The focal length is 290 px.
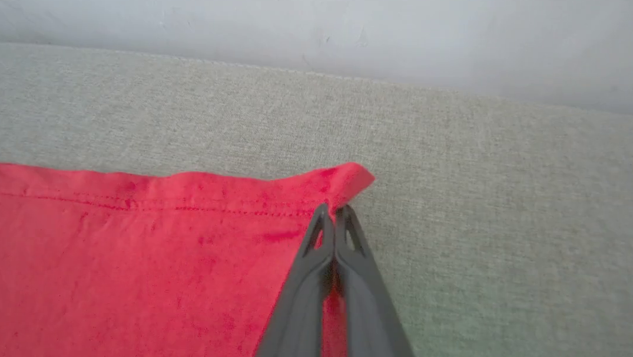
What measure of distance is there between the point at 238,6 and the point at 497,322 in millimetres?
289

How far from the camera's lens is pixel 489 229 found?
13.9 centimetres

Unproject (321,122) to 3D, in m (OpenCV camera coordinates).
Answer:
(0.002, -0.033, 0.171)

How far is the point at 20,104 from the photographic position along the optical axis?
0.201 m

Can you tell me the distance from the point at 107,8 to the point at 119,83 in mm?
165

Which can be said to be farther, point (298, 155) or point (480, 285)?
point (298, 155)

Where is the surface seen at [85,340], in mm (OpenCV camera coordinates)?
(-97, 68, 124)

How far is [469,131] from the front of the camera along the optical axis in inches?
6.66

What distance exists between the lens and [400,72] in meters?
0.280

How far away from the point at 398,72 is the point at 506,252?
203mm

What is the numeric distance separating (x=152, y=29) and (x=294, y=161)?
25.5cm

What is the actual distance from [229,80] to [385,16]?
13.7 cm

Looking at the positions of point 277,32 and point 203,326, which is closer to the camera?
point 203,326

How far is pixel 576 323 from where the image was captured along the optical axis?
0.387 feet

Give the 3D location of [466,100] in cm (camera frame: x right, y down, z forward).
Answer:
(9.7, -5.1, 18.2)

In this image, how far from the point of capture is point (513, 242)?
0.135 meters

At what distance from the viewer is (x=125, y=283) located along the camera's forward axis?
0.136m

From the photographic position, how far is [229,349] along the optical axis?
0.388ft

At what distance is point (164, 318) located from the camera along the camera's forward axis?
127 mm

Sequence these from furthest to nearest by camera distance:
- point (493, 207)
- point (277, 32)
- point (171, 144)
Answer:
point (277, 32) → point (171, 144) → point (493, 207)

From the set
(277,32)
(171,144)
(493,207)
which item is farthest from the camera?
(277,32)

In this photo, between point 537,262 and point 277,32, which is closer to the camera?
point 537,262

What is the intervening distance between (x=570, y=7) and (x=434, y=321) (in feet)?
0.750
